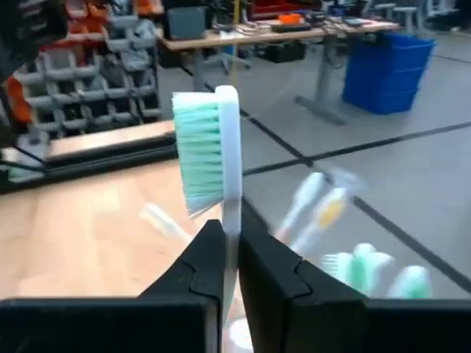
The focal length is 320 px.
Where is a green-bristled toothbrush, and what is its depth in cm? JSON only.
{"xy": [206, 112], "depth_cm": 8.6}
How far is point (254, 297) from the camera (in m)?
0.078
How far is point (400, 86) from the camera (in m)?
2.661
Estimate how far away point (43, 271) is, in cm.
39.6
